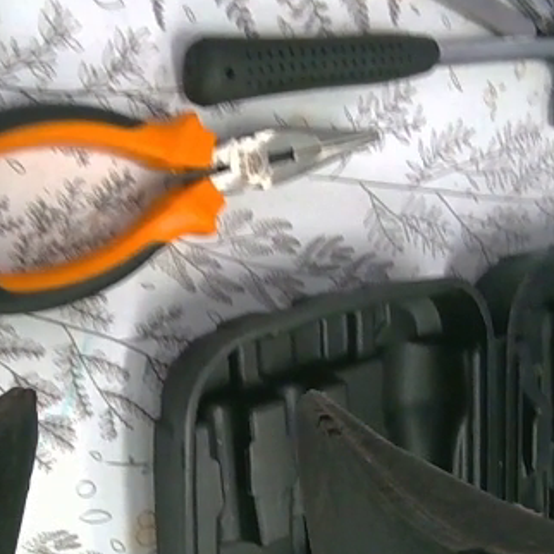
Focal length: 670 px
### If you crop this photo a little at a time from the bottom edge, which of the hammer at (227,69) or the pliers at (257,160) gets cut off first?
the pliers

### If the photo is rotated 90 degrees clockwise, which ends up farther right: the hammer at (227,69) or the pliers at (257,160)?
the hammer

